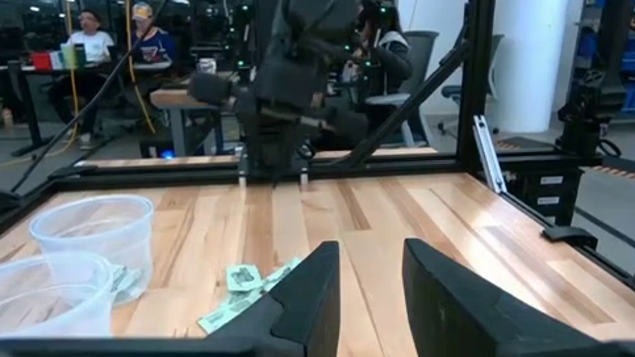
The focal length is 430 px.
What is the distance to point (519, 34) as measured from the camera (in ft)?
10.899

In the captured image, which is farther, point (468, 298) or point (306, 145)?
point (306, 145)

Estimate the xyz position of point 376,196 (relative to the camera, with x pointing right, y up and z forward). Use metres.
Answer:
(0.093, -0.028, 0.666)

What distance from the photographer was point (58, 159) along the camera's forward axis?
3419mm

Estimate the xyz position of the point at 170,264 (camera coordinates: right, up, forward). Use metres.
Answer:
(-0.164, -0.097, 0.483)

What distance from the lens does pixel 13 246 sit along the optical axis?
53.8cm

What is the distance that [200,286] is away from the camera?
440mm

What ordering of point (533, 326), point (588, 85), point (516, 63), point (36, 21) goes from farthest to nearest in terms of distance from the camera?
point (36, 21) > point (516, 63) > point (588, 85) > point (533, 326)

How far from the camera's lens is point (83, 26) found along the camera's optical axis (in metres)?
3.543

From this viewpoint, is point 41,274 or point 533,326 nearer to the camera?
point 533,326

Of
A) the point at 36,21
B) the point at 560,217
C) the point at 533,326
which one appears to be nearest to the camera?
the point at 533,326

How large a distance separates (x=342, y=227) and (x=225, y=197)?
21.3 cm

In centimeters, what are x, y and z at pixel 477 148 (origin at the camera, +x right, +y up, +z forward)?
(27.9, 5.1, 72.6)

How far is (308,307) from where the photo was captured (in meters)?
0.069

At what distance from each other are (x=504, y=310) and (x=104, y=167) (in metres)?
0.847

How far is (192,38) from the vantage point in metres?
3.669

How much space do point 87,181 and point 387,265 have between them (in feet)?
1.771

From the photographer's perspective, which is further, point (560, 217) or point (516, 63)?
point (516, 63)

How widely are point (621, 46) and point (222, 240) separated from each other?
26.71 inches

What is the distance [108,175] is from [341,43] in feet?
1.830

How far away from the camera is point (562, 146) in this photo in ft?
2.690

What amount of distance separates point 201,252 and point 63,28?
4.177 meters

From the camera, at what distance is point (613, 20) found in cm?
63.5
